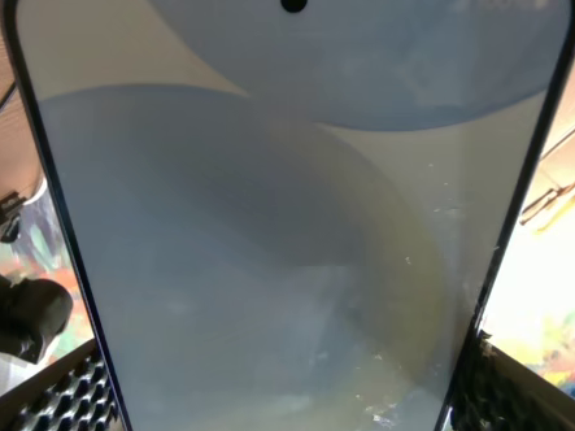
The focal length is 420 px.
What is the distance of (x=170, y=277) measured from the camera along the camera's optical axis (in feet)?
0.246

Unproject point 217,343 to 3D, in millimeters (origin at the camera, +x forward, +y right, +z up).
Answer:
(82, -14, -25)

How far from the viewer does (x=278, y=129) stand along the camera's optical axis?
64mm

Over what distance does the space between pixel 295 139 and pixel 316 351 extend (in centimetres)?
4.3

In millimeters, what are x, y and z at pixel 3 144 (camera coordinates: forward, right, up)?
(429, -301, 75)

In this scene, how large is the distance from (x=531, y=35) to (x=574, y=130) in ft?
3.585

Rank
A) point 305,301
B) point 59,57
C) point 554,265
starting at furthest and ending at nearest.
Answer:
point 554,265 > point 305,301 > point 59,57

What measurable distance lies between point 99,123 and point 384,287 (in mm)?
55

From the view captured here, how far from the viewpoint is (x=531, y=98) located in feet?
0.200

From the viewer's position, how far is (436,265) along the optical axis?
0.245ft

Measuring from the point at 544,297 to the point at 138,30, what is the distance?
4.294 ft

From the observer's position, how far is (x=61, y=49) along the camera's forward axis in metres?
0.057

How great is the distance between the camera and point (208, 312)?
0.258 ft

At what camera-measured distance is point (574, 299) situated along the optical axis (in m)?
1.140

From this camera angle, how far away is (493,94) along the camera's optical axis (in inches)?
2.41

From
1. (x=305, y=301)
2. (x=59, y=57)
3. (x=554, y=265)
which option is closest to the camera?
(x=59, y=57)

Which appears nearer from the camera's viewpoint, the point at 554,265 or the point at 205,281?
the point at 205,281

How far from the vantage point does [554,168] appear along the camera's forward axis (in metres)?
0.984

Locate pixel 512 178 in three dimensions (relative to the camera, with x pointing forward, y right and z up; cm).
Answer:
(6.7, 3.5, 0.6)

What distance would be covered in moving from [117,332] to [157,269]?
0.017 metres

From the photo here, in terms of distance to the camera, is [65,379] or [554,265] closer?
[65,379]

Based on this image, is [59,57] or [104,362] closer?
[59,57]

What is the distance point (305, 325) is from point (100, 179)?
45mm
